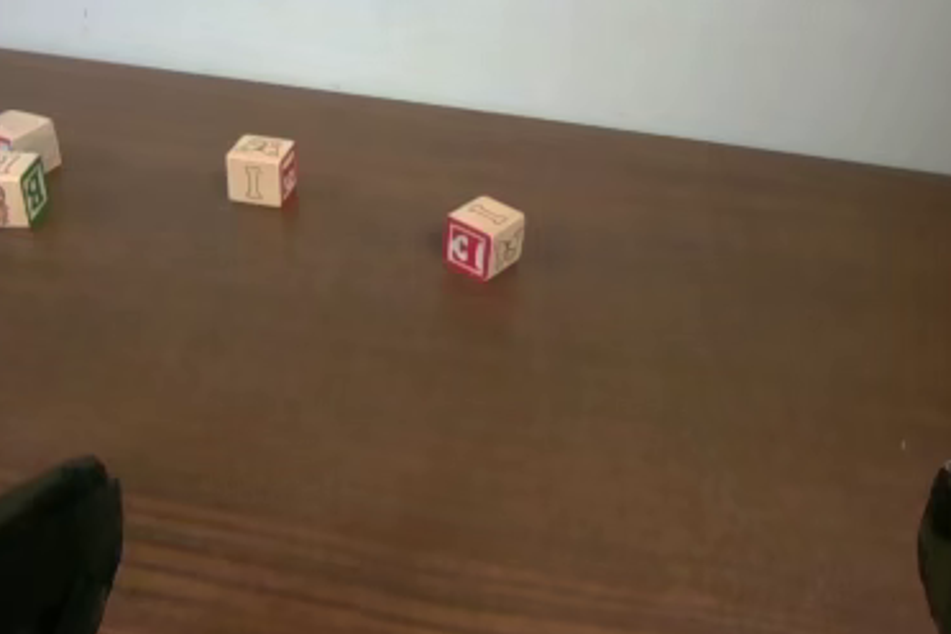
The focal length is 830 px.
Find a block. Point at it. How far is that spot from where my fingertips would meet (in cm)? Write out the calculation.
Where the fingertips would meet: at (514, 504), depth ≈ 9.5 cm
Block: at (3, 175), depth ≈ 41.7 cm
Ahead = object depth - fingertip depth = 41.7 - 9.5 = 32.2 cm
Right of the fingertips ≈ -26.0 cm
Down from the fingertips ≈ -4.7 cm
Distance = √(ahead² + right² + down²) = √(32.2² + (-26.0)² + (-4.7)²) = 41.7 cm
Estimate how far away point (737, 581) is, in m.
0.293
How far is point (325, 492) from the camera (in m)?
0.308
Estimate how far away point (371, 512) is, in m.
0.302
